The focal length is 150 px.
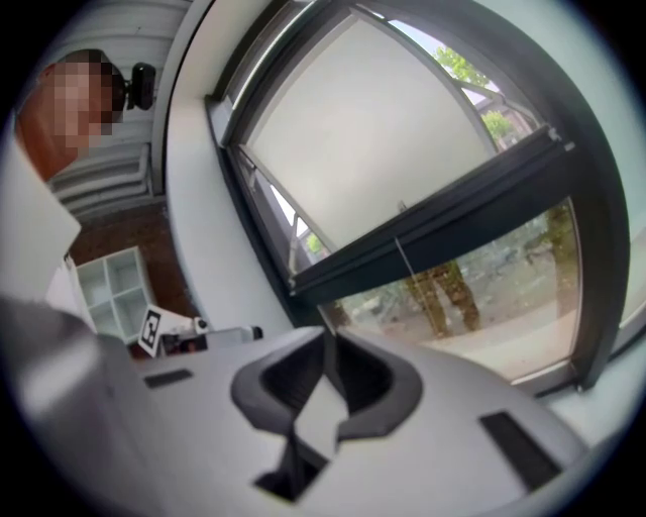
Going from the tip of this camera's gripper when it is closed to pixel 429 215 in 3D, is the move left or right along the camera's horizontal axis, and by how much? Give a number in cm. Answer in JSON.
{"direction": "right", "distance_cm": 19.1}

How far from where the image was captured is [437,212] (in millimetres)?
229

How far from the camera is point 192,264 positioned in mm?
383

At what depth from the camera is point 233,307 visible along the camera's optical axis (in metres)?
0.43

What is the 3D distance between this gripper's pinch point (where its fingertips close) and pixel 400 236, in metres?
0.25

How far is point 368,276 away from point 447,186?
24.7 cm

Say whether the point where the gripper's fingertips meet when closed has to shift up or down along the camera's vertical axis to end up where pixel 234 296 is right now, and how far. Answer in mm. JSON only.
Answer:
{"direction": "down", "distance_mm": 86}

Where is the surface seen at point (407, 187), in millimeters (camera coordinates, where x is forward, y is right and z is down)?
(503, 300, -248)

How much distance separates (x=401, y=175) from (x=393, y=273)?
39.5 cm

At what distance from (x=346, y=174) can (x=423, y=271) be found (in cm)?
47.3

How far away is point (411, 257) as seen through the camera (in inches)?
11.05

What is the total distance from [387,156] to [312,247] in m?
0.51

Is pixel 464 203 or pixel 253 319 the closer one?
pixel 464 203

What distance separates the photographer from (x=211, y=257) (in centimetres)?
43.7

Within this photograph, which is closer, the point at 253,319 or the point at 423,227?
the point at 423,227

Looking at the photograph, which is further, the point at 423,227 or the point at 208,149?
the point at 208,149

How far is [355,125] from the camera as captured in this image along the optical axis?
0.45m

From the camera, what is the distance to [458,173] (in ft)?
1.30

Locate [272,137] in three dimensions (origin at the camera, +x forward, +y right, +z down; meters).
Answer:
(0.583, -0.252, -0.537)

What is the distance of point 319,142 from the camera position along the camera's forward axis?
0.53 meters

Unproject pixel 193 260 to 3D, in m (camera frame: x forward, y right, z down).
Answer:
(0.391, -0.421, 0.020)

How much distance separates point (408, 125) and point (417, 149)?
0.294 ft

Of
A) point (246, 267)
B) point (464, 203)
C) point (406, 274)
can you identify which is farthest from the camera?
point (246, 267)

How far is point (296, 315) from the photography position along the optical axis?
535 millimetres

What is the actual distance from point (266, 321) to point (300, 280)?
0.628ft

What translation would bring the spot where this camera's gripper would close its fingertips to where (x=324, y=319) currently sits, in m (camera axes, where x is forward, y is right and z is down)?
(0.502, -0.002, 0.223)

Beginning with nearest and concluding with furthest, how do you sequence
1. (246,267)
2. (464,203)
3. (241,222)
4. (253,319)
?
1. (464,203)
2. (253,319)
3. (246,267)
4. (241,222)
